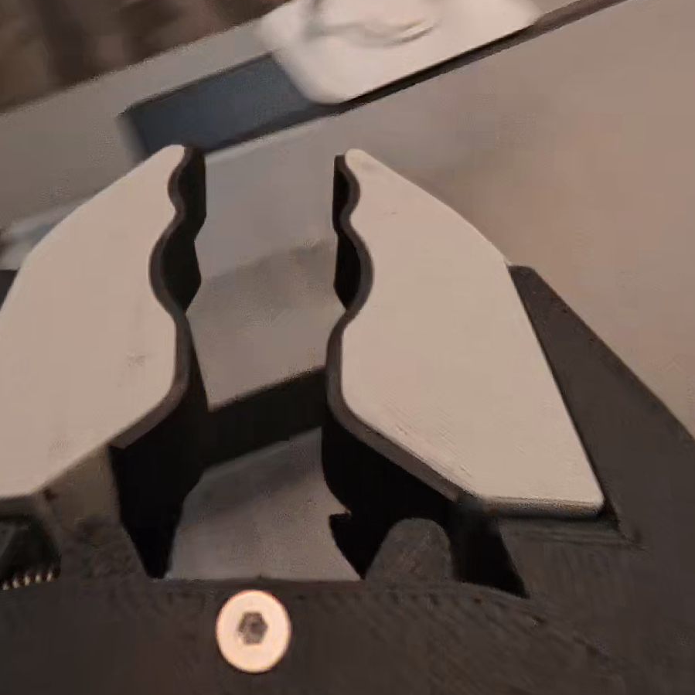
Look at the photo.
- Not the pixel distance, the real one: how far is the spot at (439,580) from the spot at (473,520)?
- Roughly 0.009 m.
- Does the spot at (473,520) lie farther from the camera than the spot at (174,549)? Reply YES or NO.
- NO.
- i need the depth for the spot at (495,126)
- Close to 0.491 m.
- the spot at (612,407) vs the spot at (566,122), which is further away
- The spot at (566,122).
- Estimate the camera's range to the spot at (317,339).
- 0.414 m, roughly.
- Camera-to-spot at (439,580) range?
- Estimated at 0.064 m.
